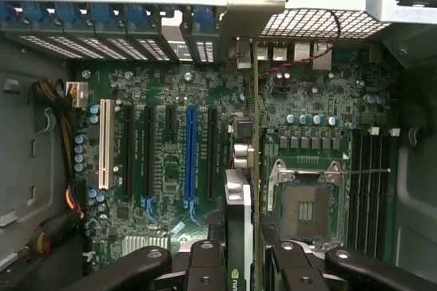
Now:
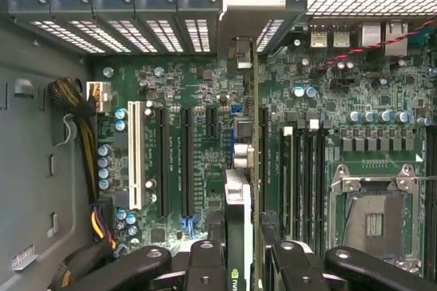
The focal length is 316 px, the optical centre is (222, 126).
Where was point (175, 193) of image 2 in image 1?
[138, 177]
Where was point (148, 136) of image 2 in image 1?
[118, 129]
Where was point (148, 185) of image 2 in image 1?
[115, 169]
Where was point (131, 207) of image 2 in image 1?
[100, 187]
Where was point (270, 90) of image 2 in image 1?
[221, 94]
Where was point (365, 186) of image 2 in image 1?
[298, 178]
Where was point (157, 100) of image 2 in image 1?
[126, 99]
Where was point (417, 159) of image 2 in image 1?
[344, 157]
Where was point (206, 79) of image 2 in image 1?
[168, 83]
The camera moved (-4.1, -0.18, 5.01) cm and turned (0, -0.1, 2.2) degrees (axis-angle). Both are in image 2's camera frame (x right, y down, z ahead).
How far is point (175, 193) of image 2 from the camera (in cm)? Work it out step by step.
Match in image 1: (138, 177)
Lens distortion: small
Without the rotation = (138, 177) rotated by (0, 0.1, -2.2) degrees = (141, 180)
Parallax in x = 141 - 175 = -34 px
Pixels from centre = 141 - 222 = -81 px
Depth = (focal length * move right - pixels from centre * move ahead) / parallax = (316 * (-4.1) - (-81) * 5.01) / (-34) = (-1295.6 - (-405.81)) / (-34) = -889.79 / (-34) = 26.2 cm
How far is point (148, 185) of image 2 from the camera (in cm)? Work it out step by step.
Match in image 1: (115, 169)
Lens distortion: small
Without the rotation = (115, 169) rotated by (0, 0.1, -2.2) degrees = (117, 173)
Parallax in x = 117 - 148 = -31 px
Pixels from centre = 117 - 222 = -105 px
Depth = (focal length * move right - pixels from centre * move ahead) / parallax = (316 * (-4.1) - (-105) * 5.01) / (-31) = (-1295.6 - (-526.05)) / (-31) = -769.55 / (-31) = 24.8 cm
